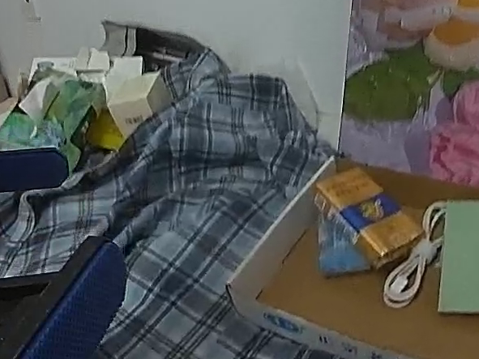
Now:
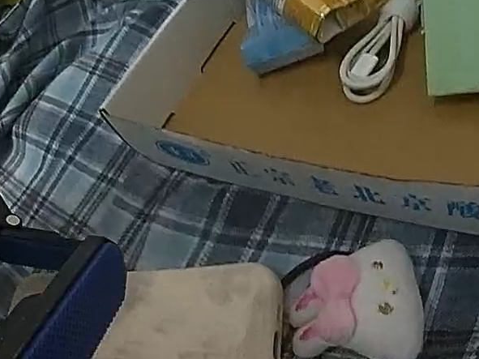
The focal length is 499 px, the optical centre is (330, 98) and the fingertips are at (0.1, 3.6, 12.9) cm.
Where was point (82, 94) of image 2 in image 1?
[181, 255]
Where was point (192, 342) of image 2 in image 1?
out of view
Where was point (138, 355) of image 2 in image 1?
out of view
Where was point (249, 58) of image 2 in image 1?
[324, 267]
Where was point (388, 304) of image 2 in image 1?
out of view
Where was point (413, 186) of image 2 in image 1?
out of view
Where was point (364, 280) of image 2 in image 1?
out of view
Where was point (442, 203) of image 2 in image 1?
out of view
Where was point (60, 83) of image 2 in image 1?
[162, 242]
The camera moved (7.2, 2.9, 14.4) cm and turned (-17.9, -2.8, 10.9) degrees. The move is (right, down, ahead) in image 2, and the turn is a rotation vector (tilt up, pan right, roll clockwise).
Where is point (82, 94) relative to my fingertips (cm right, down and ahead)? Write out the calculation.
In image 1: (181, 255)
Lens distortion: too large to triangulate
Estimated depth ≈ 31.0 cm
Right of the camera ≈ -16.9 cm
Down from the camera ≈ -0.2 cm
From the fingertips = (right, down, depth) - fingertips = (-16.9, -0.2, 31.0) - (0.1, 3.6, 12.9) = (-17.0, -3.8, 18.1) cm
Between the fingers? no
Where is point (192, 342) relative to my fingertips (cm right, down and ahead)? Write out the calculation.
In image 1: out of view, so can't triangulate
Estimated depth ≈ 16.5 cm
Right of the camera ≈ -5.1 cm
Down from the camera ≈ 9.1 cm
From the fingertips = (right, down, depth) - fingertips = (-5.1, 9.1, 16.5) - (0.1, 3.6, 12.9) = (-5.2, 5.5, 3.6) cm
Between the fingers? no
